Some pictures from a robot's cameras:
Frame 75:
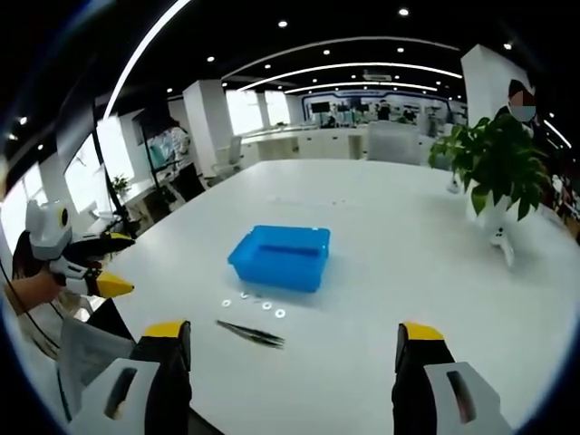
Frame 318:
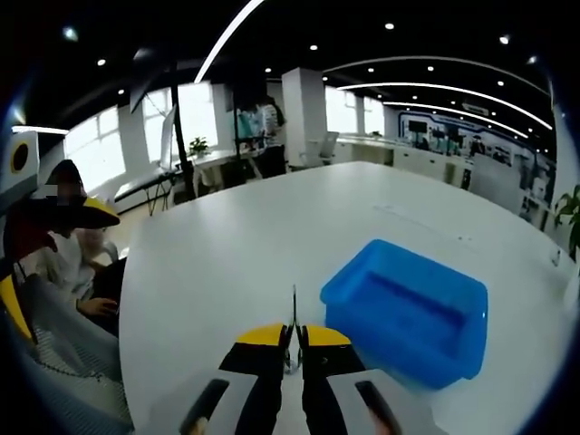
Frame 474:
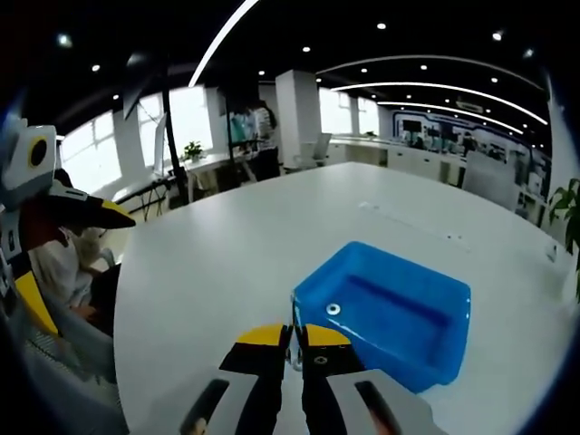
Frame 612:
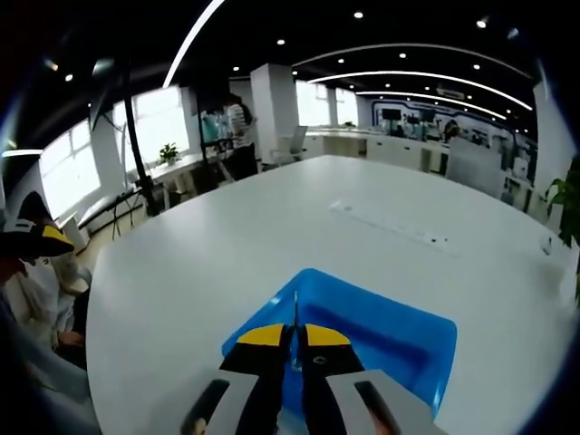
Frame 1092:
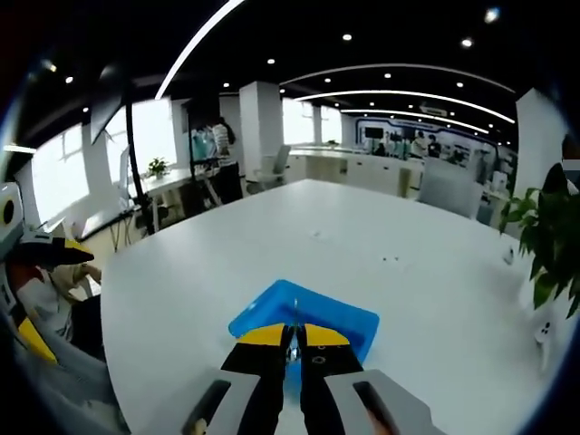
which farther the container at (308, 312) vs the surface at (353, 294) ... surface at (353, 294)
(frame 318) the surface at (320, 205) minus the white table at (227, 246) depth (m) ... 0.14
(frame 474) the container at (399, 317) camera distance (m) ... 0.18
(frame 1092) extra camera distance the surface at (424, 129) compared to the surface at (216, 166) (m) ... 2.16
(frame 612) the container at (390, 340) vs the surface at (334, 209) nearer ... container at (390, 340)
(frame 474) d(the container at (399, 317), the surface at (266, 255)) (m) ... 0.22
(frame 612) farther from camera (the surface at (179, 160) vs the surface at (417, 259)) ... surface at (179, 160)
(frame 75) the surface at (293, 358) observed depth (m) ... 0.22
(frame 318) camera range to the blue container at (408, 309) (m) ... 0.18
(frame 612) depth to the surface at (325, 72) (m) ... 3.41
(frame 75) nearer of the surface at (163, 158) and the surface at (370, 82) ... surface at (163, 158)
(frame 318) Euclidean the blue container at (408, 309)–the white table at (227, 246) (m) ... 0.30
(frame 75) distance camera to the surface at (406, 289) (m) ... 0.27
